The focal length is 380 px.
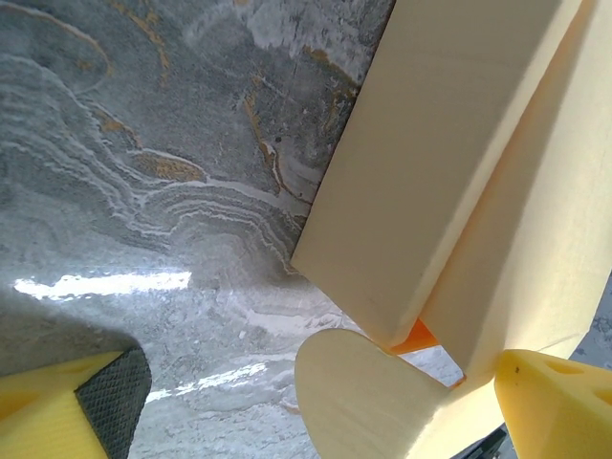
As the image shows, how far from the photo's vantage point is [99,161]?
0.069 metres

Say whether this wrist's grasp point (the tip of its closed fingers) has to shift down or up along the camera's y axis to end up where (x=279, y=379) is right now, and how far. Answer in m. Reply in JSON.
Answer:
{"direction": "down", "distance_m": 0.019}

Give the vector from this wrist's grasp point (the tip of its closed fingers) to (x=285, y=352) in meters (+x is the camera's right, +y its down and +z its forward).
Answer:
(-0.010, 0.008, 0.038)

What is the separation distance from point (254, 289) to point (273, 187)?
1.21 inches

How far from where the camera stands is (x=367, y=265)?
93mm

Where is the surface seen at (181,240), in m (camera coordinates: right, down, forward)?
(-0.030, 0.002, 0.087)

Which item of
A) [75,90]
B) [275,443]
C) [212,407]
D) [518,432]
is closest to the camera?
[75,90]

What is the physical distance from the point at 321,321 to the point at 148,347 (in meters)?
0.062

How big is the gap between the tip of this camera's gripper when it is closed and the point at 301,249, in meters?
0.034

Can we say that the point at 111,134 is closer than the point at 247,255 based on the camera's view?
Yes

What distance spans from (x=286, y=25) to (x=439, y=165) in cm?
4.6

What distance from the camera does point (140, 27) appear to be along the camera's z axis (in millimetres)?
65

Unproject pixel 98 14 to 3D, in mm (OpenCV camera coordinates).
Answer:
(-34, -35, 60)

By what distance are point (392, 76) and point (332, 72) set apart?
0.015m

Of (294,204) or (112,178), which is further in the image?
(294,204)

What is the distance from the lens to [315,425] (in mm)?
99

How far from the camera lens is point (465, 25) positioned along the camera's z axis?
8.3cm

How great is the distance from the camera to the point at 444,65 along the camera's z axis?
86 mm

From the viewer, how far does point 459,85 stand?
0.083 m

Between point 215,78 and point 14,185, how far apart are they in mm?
41

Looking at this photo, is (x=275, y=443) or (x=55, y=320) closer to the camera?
(x=55, y=320)

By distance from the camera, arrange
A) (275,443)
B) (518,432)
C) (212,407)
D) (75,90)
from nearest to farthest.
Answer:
(75,90), (518,432), (212,407), (275,443)

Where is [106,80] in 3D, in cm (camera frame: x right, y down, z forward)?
(-3.6, -2.6, 6.5)

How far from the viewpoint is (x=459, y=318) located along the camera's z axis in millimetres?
85

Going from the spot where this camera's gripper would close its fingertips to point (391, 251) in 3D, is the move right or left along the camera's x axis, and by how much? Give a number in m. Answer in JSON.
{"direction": "right", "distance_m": 0.018}

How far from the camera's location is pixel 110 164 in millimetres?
71

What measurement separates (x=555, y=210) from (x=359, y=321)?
0.055 m
